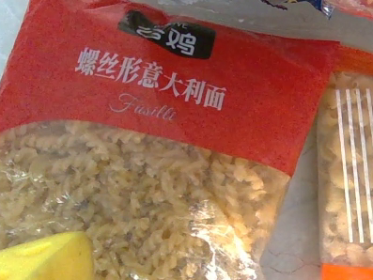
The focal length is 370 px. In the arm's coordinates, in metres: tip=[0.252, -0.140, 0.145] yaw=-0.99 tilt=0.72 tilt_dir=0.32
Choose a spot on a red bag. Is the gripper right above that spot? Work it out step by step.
Red bag: at (141, 170)
Spot straight below the gripper: (196, 229)
Offset right in the image ~ -0.027 m
Offset up in the image ~ 0.028 m
Image right, in the arm's axes = (cos(yaw), sin(yaw)) = (cos(-0.99), sin(-0.99)) = (0.549, -0.836)
Image up, in the arm's axes = (-sin(yaw), cos(yaw)) = (0.836, 0.549)
Move = offset right * image right + offset up * image up = -0.027 * (0.549, -0.836) + 0.028 * (0.836, 0.549) = (0.009, 0.038) m
New position = tip + move = (0.252, -0.140) + (0.009, 0.038) = (0.261, -0.102) m
Distance to move = sqrt(0.009**2 + 0.038**2) = 0.039 m
Lined up (within 0.02 m)? 0.039 >= 0.02, so no
